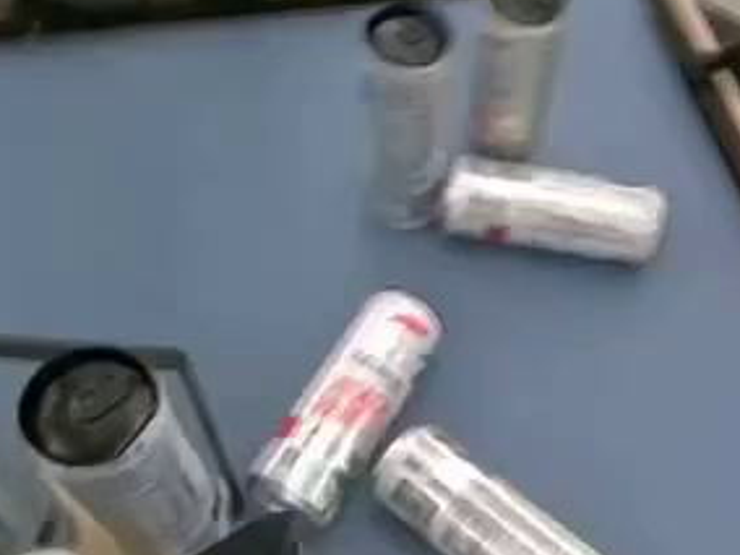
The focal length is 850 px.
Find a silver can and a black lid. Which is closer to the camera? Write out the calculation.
Silver can: at (525, 207), depth: about 58.9 cm
Black lid: at (89, 392), depth: about 32.9 cm
Depths: 32.9 < 58.9
Closer to the camera: black lid
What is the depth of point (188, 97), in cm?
66.5
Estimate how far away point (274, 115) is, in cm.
66.5
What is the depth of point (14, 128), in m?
0.636
